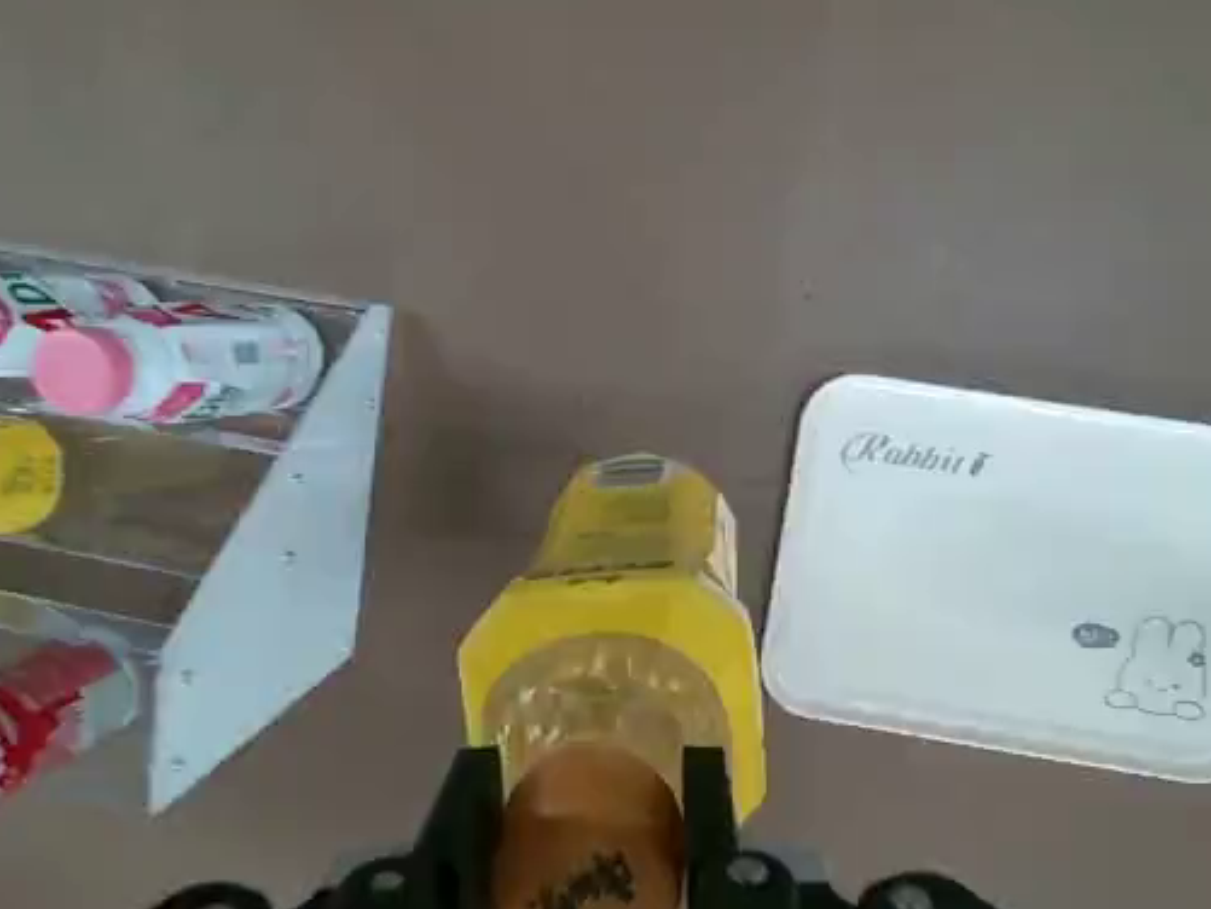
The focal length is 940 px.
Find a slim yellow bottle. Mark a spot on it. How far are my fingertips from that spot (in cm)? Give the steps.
Where the fingertips would meet: at (597, 786), depth ≈ 15.6 cm
Slim yellow bottle: at (610, 661), depth ≈ 16.9 cm
Forward = object depth - fingertip depth = 16.9 - 15.6 = 1.3 cm
Right of the fingertips ≈ 0.2 cm
Down from the fingertips ≈ -1.8 cm
Total distance = √(forward² + right² + down²) = √(1.3² + 0.2² + (-1.8)²) = 2.2 cm
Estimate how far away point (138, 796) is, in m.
0.420
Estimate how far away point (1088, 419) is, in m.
0.561
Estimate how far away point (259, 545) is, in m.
0.478
